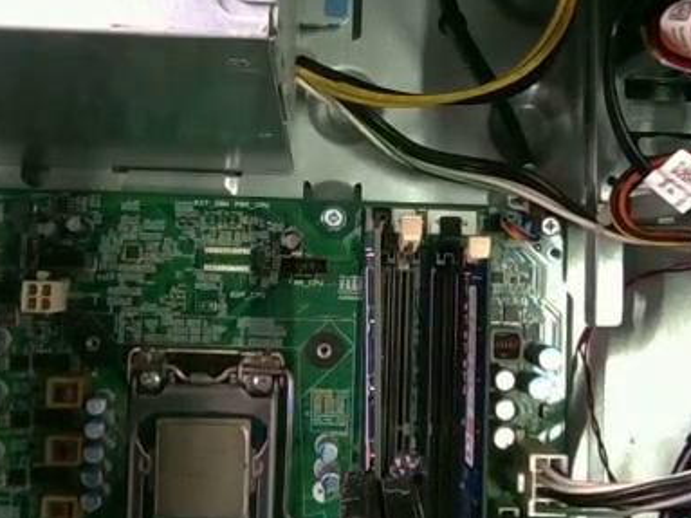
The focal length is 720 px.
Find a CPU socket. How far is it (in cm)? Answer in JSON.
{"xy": [206, 405], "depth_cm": 22.7}
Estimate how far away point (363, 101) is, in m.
0.218
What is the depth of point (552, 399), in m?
0.232
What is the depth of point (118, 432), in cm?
22.8
